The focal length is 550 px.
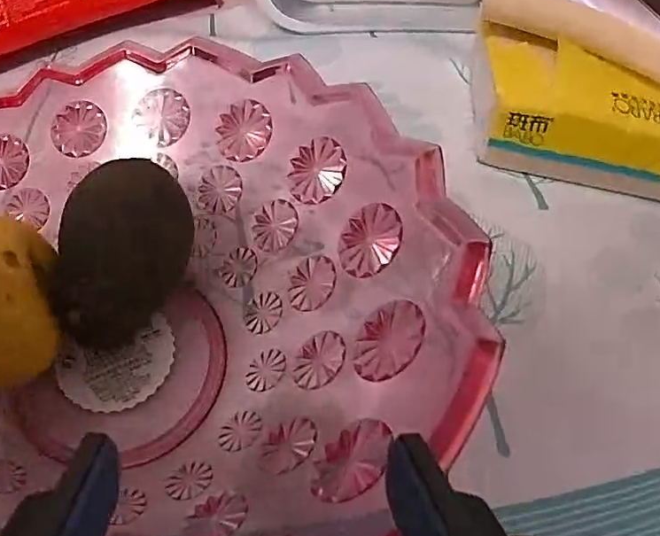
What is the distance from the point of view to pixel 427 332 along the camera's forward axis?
16.5 centimetres

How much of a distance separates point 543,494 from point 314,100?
187 mm

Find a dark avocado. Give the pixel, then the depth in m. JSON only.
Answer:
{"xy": [121, 251], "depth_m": 0.191}

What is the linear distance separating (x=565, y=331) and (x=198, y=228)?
6.99 inches

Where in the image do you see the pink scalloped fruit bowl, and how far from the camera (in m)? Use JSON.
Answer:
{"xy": [418, 188], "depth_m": 0.194}

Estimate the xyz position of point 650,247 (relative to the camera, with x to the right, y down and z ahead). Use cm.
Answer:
(18.2, -1.4, 26.7)

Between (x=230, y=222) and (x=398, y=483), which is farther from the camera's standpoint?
(x=230, y=222)

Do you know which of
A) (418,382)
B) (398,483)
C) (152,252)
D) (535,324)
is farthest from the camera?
(535,324)

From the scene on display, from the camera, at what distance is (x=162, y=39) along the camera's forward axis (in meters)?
0.378

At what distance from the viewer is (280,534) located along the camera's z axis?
0.139 meters

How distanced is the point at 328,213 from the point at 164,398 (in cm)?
10.0

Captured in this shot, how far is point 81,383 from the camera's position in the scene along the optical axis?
203 millimetres

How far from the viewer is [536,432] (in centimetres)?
20.4

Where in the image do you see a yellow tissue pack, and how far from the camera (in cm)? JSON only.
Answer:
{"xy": [586, 109], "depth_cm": 25.5}

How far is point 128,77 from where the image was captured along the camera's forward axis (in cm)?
24.4

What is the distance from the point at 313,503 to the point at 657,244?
0.799ft

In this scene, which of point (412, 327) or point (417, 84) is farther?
point (417, 84)

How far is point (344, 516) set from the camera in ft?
0.439

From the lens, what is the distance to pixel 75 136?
0.797ft

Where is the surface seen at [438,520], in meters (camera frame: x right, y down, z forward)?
(0.020, 0.044, 0.088)
